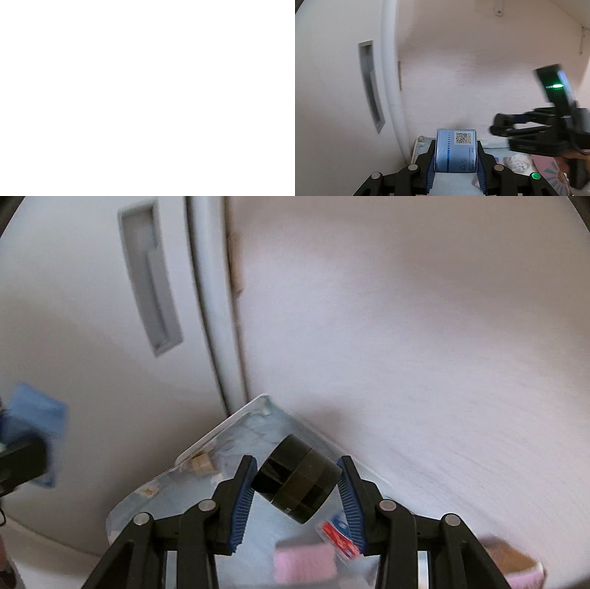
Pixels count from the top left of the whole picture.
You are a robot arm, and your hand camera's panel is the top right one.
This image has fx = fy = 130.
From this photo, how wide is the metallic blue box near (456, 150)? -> 34 millimeters.
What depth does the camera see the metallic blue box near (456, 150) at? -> 101 millimeters.
